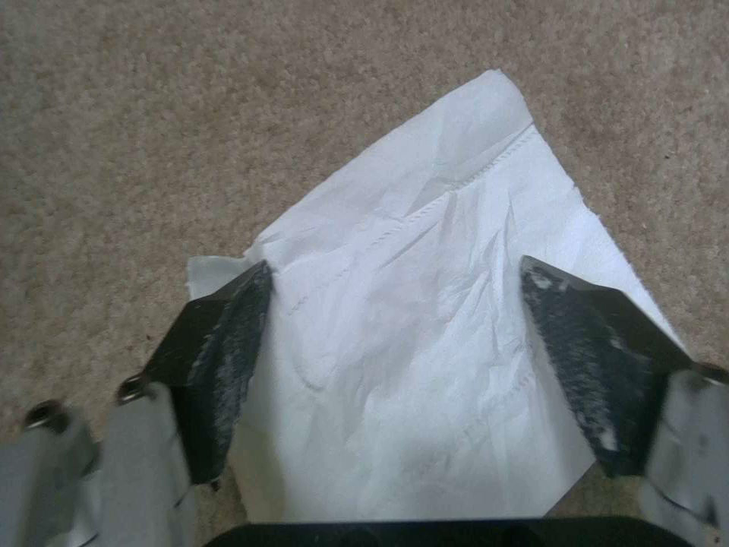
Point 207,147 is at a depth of 0.160 m.
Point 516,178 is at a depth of 0.148 m.
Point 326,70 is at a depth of 0.164 m.
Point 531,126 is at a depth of 0.152 m.
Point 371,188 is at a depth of 0.147 m.
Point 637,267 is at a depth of 0.145 m.
